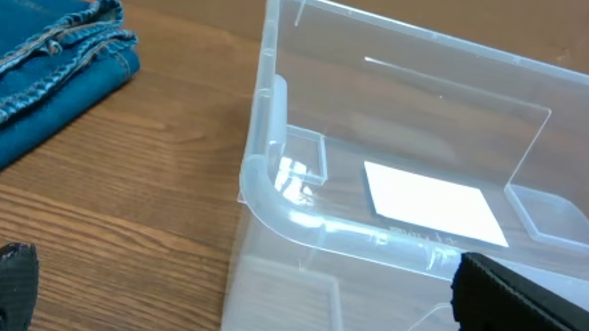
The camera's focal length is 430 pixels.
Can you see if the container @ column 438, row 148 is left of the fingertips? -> no
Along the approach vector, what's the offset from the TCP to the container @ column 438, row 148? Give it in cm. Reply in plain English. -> Along the gripper's pointing direction, the container @ column 438, row 148 lies ahead of the fingertips by 30.8cm.
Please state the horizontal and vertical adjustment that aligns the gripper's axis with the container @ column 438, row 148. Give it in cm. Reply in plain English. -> To center the container @ column 438, row 148 on the tool axis, the gripper moves 19.7cm right and 14.8cm down.
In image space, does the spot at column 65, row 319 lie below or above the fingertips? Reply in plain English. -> In the image, the spot at column 65, row 319 is below the fingertips.
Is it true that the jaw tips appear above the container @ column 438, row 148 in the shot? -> No.
